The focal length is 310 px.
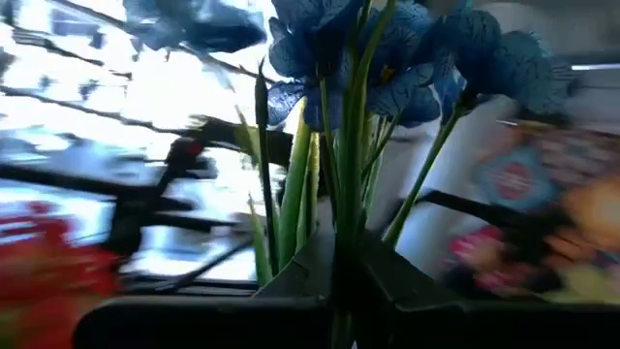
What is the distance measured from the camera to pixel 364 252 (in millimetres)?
78

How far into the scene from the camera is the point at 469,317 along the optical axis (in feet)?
0.115

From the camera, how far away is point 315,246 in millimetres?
81

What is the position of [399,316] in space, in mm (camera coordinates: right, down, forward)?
(15, 23, 53)

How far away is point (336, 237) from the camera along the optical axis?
87 mm

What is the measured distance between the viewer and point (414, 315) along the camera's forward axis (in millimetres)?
48

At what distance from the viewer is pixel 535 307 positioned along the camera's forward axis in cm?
3.5

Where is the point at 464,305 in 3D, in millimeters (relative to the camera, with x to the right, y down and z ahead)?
(18, 15, 36)

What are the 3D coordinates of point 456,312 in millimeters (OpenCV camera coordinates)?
(17, 16, 37)

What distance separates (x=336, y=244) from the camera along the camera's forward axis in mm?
84

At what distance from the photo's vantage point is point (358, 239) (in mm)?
86

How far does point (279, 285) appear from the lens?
61mm
